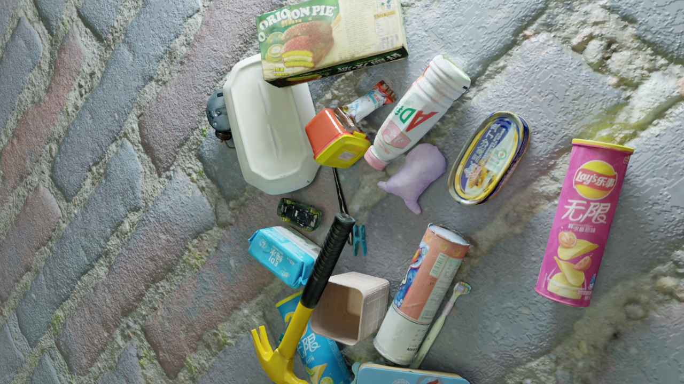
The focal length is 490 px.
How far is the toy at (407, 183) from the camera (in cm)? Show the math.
Endpoints: (436, 146), (399, 196)
Actual span: about 9.8 cm
Apparent span = sqrt((436 - 399)^2 + (196 - 146)^2) = 62 px
Depth = focal length * actual span / apparent span = 490 * 9.8 / 62 = 77.5 cm
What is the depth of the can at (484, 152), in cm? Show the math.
Endpoints: (517, 114), (460, 204)
Actual span: about 15.3 cm
Apparent span = sqrt((517 - 460)^2 + (204 - 114)^2) = 107 px
Depth = focal length * actual span / apparent span = 490 * 15.3 / 107 = 70.1 cm
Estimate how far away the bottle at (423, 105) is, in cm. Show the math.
Endpoints: (457, 66), (368, 163)
Actual span: about 20.4 cm
Apparent span = sqrt((457 - 368)^2 + (163 - 66)^2) = 132 px
Depth = focal length * actual span / apparent span = 490 * 20.4 / 132 = 75.7 cm
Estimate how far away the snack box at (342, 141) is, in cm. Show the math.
Endpoints: (314, 116), (354, 163)
Actual span: about 10.3 cm
Apparent span = sqrt((354 - 314)^2 + (163 - 116)^2) = 62 px
Depth = focal length * actual span / apparent span = 490 * 10.3 / 62 = 81.4 cm
